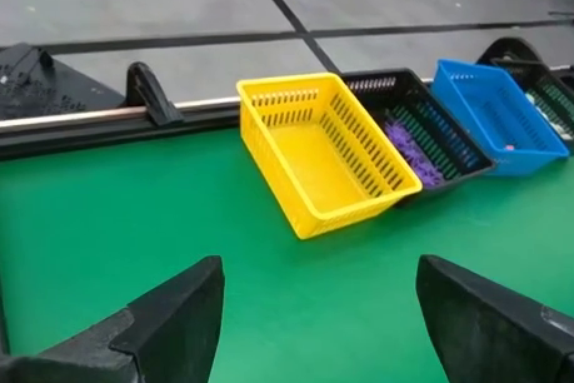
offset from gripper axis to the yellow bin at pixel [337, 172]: Right: 4.1 cm and down: 4.8 cm.
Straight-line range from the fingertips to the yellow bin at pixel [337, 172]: 28.7 cm.
